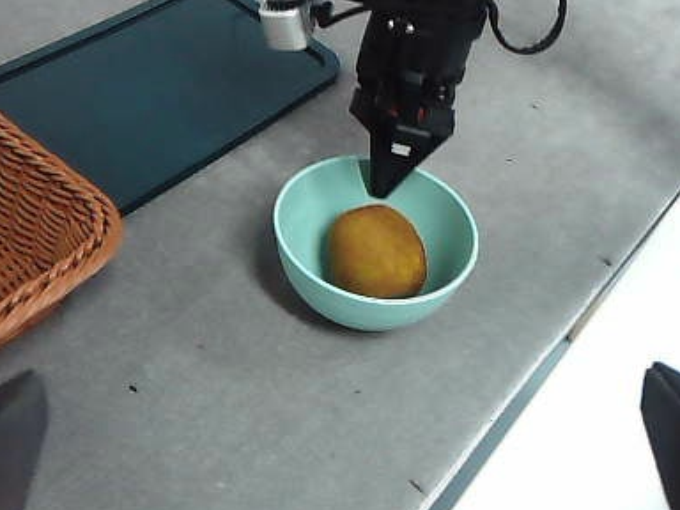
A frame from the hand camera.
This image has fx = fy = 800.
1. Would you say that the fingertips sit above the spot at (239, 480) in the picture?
yes
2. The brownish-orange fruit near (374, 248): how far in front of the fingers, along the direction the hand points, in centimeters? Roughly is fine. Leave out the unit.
32
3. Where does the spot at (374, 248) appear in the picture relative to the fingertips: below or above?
above
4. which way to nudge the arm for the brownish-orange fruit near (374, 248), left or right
right
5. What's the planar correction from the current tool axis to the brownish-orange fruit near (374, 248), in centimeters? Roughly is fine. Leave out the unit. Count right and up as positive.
[1, -12]
